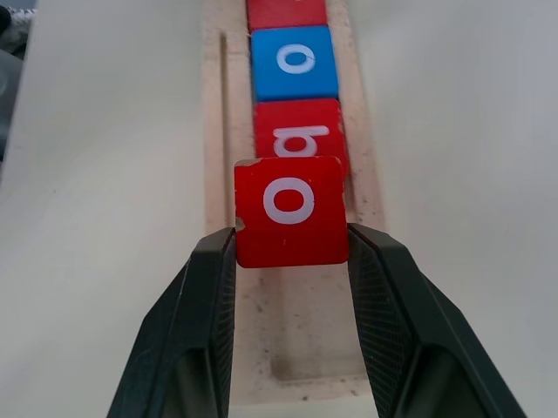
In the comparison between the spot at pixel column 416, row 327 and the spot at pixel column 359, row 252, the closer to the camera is the spot at pixel column 416, row 327.
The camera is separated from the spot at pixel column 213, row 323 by 6.1 cm.
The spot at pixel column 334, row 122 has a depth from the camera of 11.8 cm.
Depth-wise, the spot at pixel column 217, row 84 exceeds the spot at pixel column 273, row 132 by 2.0 cm.
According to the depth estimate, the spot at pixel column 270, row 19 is 13.3 cm from the camera.
